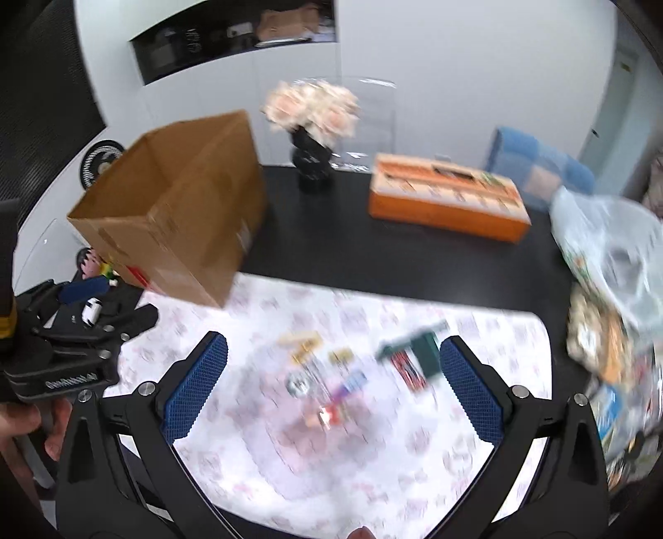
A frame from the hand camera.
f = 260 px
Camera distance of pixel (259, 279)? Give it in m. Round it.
0.43
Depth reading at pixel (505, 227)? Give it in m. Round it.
0.43
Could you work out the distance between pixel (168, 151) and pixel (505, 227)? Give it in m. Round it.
0.74
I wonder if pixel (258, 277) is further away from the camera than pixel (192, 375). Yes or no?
yes
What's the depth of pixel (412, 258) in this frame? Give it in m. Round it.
0.44
